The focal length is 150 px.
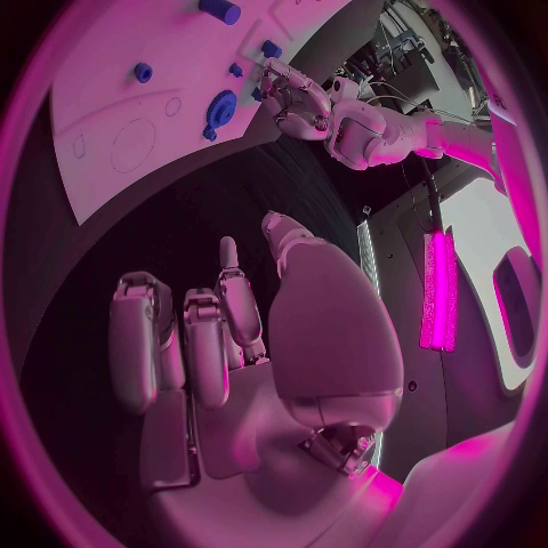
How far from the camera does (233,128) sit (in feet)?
0.955

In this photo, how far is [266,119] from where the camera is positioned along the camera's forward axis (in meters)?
0.408

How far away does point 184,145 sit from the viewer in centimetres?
20.2

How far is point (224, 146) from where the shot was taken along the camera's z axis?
357mm

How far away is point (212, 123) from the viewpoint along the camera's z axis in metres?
0.203

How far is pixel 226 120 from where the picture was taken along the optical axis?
0.213 metres

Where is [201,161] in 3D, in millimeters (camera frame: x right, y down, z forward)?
(-168, -222, 318)

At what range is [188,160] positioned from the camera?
0.271m

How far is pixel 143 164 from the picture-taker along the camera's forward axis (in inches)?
5.96

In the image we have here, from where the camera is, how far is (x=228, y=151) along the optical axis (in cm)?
40.0
